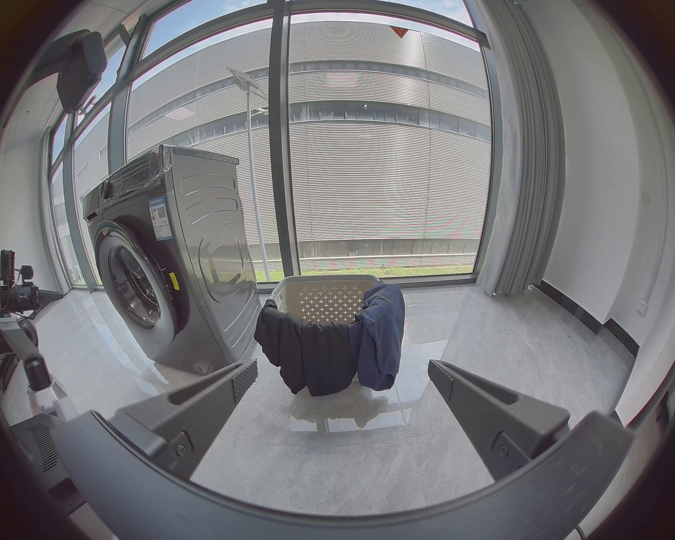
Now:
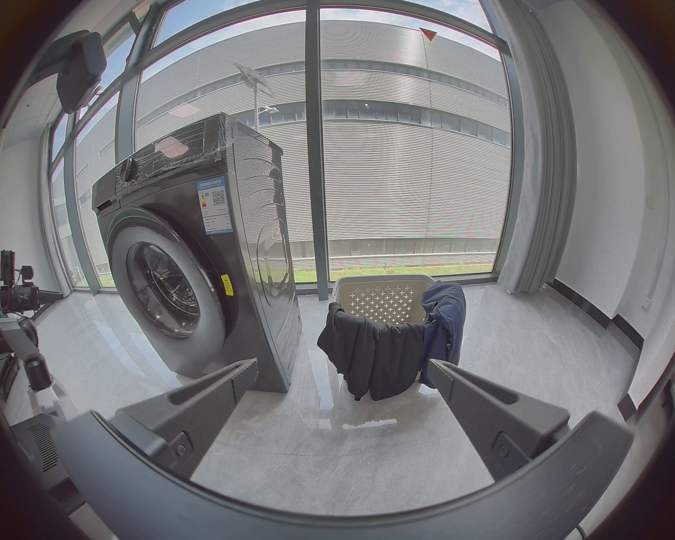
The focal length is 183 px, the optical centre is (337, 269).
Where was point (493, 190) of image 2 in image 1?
[469, 188]
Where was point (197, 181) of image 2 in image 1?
[147, 200]
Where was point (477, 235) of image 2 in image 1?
[454, 235]
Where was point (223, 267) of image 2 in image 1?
[173, 266]
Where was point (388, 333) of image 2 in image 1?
[310, 330]
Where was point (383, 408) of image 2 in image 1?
[323, 404]
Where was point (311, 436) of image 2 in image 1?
[252, 422]
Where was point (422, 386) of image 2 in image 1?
[363, 387]
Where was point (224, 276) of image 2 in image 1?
[171, 274]
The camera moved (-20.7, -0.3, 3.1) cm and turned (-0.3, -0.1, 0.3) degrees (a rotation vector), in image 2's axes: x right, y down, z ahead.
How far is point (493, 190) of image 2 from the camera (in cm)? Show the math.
In image 1: (469, 188)
Lens distortion: too large to triangulate
Depth: about 105.1 cm
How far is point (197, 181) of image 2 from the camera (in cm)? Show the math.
In image 1: (147, 200)
Lens distortion: too large to triangulate
Depth: about 28.1 cm
